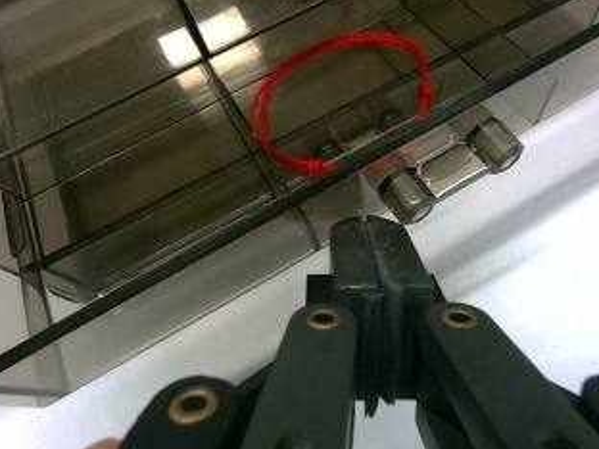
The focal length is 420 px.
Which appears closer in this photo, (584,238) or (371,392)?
(371,392)

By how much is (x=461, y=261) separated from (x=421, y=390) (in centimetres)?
7.5

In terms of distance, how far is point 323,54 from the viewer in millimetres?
192

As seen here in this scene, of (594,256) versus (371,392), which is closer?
(371,392)

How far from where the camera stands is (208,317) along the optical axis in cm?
14.8

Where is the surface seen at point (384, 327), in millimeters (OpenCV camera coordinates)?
(16, 19, 78)

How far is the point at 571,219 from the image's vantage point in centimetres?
13.9

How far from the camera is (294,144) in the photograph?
172 millimetres

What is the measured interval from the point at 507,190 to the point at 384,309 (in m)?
0.098

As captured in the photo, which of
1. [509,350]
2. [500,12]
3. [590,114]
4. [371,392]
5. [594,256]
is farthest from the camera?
[500,12]

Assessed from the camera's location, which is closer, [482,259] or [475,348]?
[475,348]

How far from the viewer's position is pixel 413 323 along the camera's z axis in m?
0.076

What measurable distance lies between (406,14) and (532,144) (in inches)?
3.54

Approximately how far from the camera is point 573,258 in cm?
13.4

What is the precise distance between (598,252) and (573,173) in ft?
0.102

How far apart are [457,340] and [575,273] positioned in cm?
9.5

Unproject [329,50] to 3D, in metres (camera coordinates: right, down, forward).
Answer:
(0.014, -0.081, 0.192)

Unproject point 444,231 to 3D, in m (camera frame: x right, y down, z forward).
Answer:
(0.052, 0.002, 0.146)

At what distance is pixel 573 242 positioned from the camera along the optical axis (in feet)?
0.445

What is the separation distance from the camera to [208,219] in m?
0.165

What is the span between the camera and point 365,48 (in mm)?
189

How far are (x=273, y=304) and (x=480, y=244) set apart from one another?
0.075 meters

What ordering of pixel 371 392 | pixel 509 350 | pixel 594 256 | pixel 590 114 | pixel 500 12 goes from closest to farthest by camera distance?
1. pixel 509 350
2. pixel 371 392
3. pixel 594 256
4. pixel 590 114
5. pixel 500 12
